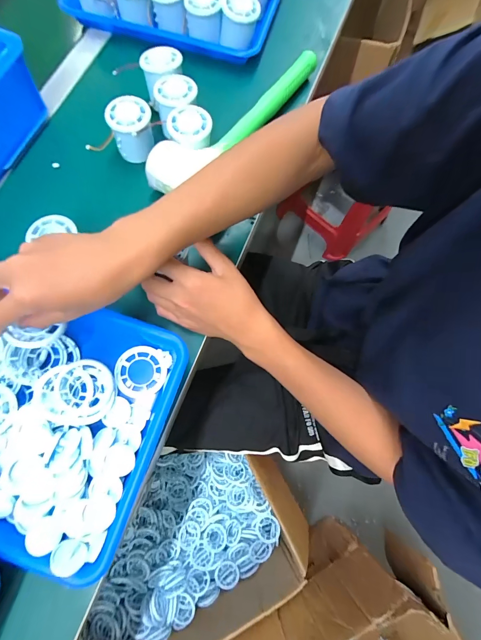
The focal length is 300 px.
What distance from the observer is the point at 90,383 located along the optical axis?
30.4cm

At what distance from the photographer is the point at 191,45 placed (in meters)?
0.485

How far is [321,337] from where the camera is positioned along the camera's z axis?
51.0 cm

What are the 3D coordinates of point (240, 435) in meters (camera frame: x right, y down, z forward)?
(-0.003, 0.213, 0.536)

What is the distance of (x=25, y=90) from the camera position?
1.269 feet

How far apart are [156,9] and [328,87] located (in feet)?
2.688

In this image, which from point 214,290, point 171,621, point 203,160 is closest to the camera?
point 214,290

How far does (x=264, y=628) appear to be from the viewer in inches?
23.56

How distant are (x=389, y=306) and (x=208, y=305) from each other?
22.0 centimetres

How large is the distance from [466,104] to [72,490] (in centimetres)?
45.3

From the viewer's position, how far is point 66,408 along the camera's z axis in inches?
11.47

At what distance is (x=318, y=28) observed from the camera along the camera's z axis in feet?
1.796

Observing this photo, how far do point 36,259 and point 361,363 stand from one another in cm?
39.3

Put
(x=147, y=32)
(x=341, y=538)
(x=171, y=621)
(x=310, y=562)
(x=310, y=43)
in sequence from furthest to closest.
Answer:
(x=341, y=538), (x=310, y=562), (x=171, y=621), (x=310, y=43), (x=147, y=32)

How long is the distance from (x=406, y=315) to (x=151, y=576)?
2.437 ft

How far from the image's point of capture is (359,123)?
0.261 metres

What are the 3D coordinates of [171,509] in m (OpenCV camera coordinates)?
(-0.168, 0.463, 0.693)

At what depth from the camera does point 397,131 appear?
24.8 cm

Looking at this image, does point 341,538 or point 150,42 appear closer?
point 150,42

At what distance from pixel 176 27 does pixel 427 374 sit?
620mm

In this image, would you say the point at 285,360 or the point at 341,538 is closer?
the point at 285,360

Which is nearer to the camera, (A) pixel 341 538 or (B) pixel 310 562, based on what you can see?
(B) pixel 310 562

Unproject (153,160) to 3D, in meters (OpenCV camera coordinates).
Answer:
(-0.111, -0.199, 0.373)
